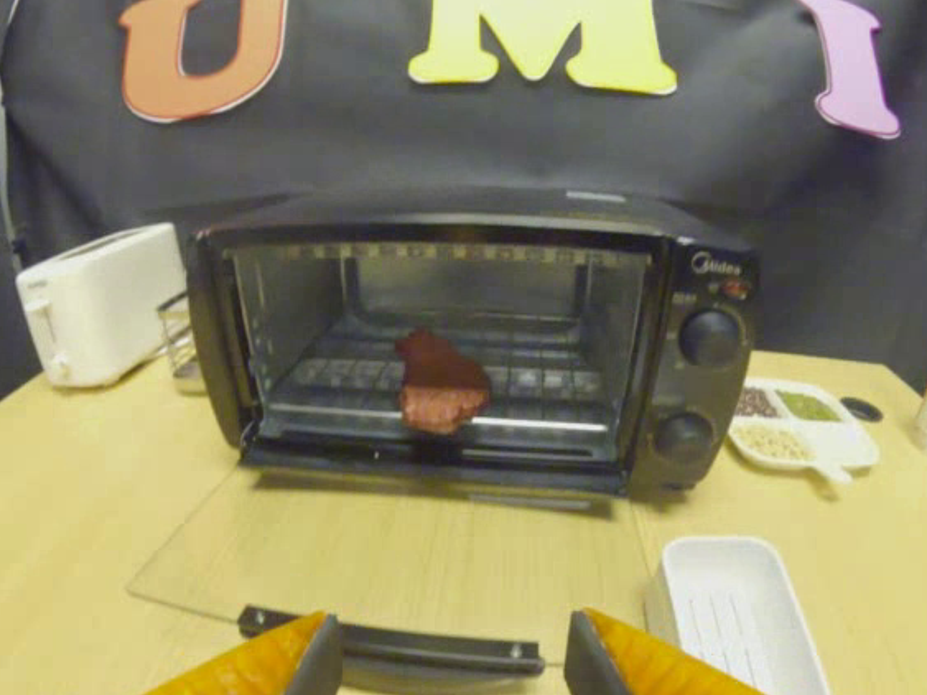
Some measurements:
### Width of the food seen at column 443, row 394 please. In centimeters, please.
5.9 cm

